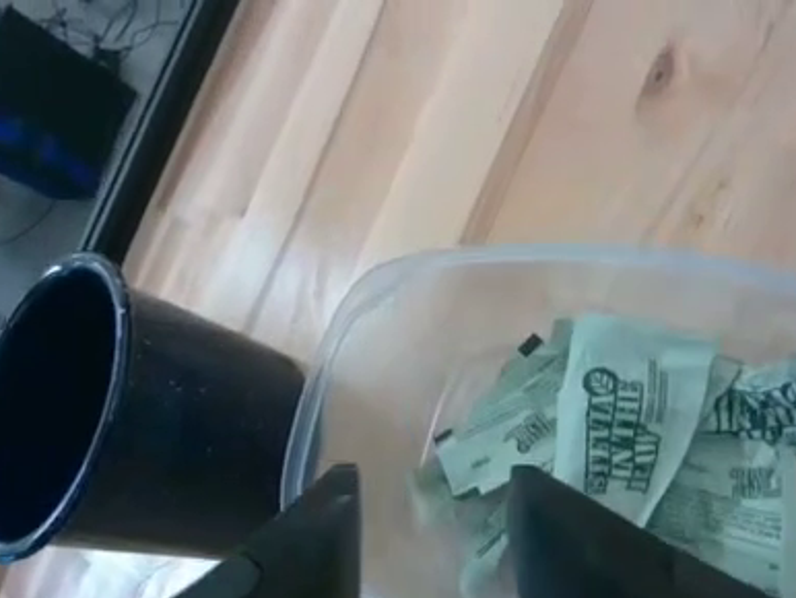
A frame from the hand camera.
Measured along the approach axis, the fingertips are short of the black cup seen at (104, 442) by 7 cm.
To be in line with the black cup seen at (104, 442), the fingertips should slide 8 cm to the left.
